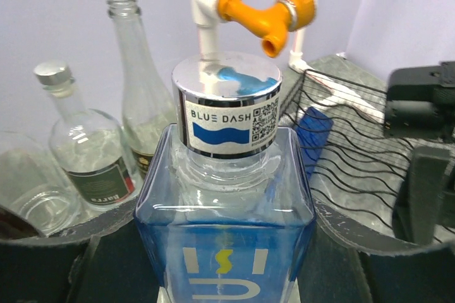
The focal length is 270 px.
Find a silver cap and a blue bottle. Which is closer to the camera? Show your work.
Silver cap: at (52, 71), depth ≈ 28.7 cm
Blue bottle: at (225, 211), depth ≈ 8.3 cm
Compare the depths: 8.3 < 28.7
Answer: blue bottle
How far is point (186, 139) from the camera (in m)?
0.08
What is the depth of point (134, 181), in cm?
43.3
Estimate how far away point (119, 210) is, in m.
0.10
